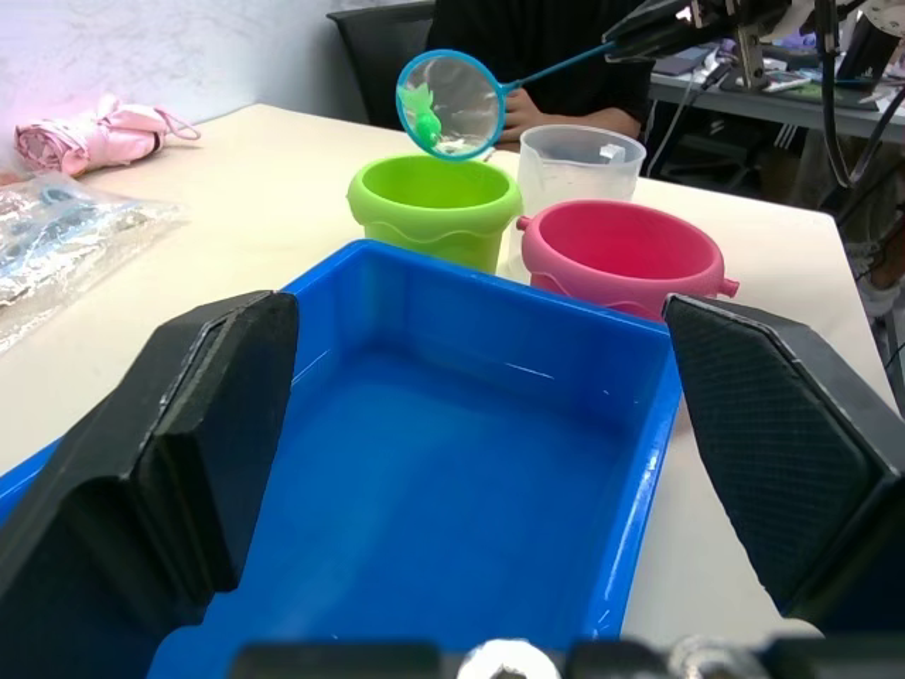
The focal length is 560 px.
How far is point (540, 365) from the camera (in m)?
0.302
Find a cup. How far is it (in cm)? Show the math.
Position in the image: (447, 211)
Endpoints: (353, 179), (508, 224)
Span in the image = sqrt((508 - 353)^2 + (224 - 179)^2) = 161 px
Real span ≈ 10.6 cm
Depth = focal length * real span / span in the image = 560 * 10.6 / 161 = 36.9 cm
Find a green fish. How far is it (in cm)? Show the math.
Position in the image: (416, 99)
Endpoints: (413, 89), (436, 144)
Span in the image = sqrt((436 - 413)^2 + (144 - 89)^2) = 60 px
Real span ≈ 3.8 cm
Depth = focal length * real span / span in the image = 560 * 3.8 / 60 = 35.5 cm
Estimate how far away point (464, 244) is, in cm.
36.1
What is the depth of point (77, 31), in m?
0.579
